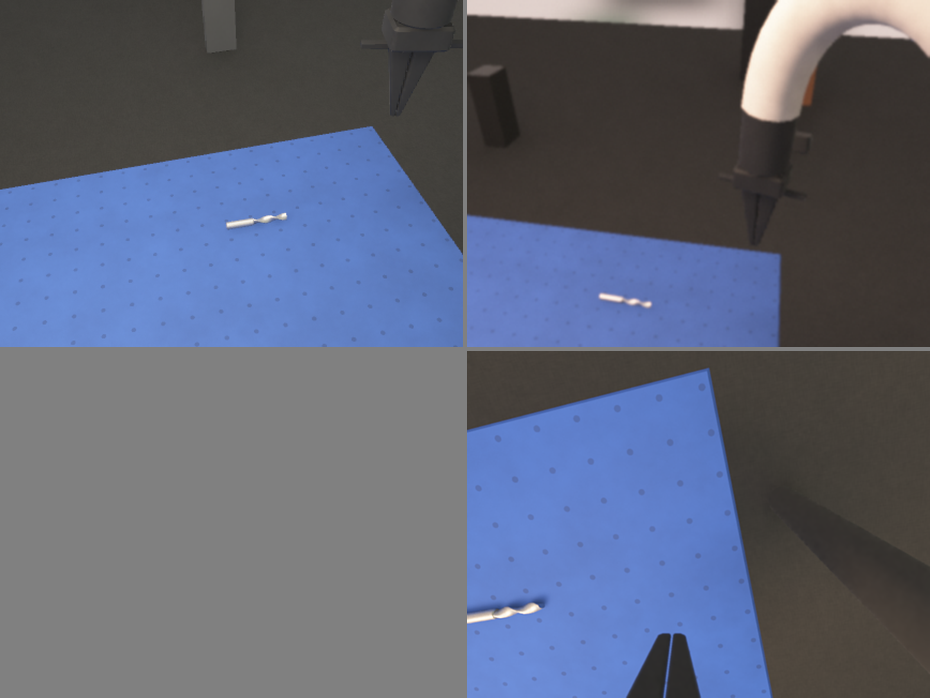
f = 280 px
How far apart, point to point, are the spot at 698,564 and the spot at 765,456 (cm)? Roughly is fine.
Answer: 68 centimetres.
What distance is the spot at 664,479 from the camera at (cm)? Roughly is fine.
Answer: 22 centimetres.
From where this photo was taken, how far away is the spot at 820,477 (cm)? Roughly is fine.
Answer: 86 centimetres.
